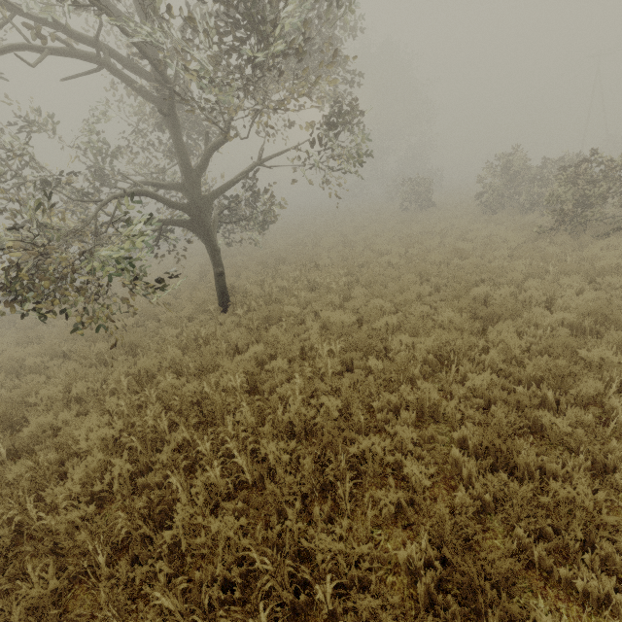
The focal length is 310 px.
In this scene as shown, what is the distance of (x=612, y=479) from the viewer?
3553mm

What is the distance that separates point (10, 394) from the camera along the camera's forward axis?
24.0 ft

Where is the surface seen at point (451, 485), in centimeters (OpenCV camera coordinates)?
(177, 220, 392)

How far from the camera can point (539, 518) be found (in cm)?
303

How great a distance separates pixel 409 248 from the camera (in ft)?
45.3

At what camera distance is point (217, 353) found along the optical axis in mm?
7688

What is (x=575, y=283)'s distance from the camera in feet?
25.7

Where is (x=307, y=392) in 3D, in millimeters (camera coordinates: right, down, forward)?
(-62, 1483, 5684)

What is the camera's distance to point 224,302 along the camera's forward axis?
34.8 feet

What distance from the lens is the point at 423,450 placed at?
170 inches

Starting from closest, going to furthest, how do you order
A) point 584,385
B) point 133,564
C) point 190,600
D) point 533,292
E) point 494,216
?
point 190,600
point 133,564
point 584,385
point 533,292
point 494,216

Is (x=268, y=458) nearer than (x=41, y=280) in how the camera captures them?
Yes

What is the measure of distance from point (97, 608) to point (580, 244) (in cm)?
1545

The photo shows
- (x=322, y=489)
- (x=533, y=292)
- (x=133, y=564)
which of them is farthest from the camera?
(x=533, y=292)

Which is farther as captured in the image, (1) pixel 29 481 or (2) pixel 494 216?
(2) pixel 494 216

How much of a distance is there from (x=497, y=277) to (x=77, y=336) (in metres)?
14.4

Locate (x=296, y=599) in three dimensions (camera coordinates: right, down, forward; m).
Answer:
(-0.13, 2.64, 2.85)

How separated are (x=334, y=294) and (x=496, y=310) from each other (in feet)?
13.9

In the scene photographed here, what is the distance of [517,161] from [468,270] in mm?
11929

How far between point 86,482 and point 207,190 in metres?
11.5

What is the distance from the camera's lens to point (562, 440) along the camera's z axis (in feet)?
13.4

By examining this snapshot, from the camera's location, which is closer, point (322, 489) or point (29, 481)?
point (322, 489)

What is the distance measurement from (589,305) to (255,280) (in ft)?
32.3
